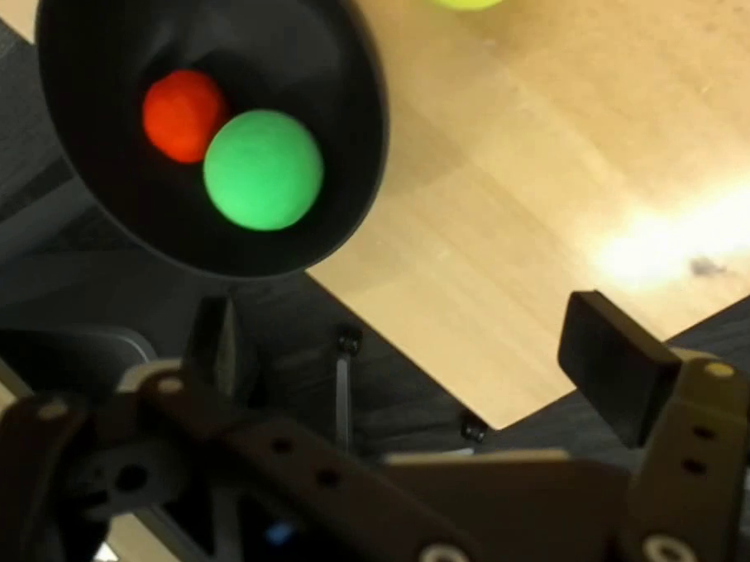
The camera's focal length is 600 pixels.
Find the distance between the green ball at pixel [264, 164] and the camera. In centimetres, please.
about 27.9 cm

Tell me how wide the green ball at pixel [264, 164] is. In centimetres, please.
about 5.7 cm

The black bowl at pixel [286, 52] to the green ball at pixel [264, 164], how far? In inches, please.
about 2.7 in

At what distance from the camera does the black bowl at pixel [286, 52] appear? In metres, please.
about 0.307 m

